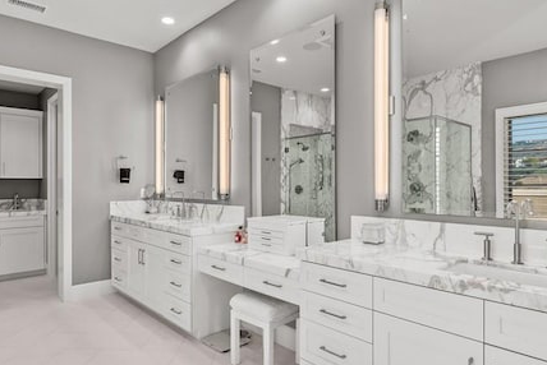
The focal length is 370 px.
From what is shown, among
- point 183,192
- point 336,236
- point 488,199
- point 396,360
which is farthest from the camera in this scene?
point 183,192

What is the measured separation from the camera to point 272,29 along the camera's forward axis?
3051 mm

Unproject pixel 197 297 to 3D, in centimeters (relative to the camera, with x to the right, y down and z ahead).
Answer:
(-60, 90, 288)

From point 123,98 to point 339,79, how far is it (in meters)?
2.91

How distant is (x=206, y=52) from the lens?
12.4ft

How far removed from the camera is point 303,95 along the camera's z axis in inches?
108

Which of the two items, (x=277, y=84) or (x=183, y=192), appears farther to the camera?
(x=183, y=192)

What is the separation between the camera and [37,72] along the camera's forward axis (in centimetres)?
381

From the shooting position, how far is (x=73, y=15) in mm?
3665

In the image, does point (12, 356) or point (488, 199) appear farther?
point (12, 356)

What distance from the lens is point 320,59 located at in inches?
104

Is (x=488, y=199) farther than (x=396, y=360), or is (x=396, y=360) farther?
(x=488, y=199)

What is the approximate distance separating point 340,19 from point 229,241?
188 cm

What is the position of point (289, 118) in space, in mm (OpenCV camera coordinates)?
(117, -493, 2892)

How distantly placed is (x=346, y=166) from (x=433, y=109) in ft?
2.10

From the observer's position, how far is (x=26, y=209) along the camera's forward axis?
18.0 feet

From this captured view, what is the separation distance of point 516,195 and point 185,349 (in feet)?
7.91

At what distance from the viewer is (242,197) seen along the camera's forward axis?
131 inches

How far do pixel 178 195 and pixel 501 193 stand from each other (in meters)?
3.13

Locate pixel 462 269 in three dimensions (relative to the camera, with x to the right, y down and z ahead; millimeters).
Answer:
(850, 398, 1719)

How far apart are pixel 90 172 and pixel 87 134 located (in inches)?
16.8

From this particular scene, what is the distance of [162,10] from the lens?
3.59 meters

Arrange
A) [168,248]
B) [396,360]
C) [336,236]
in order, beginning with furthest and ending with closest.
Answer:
[168,248] > [336,236] > [396,360]
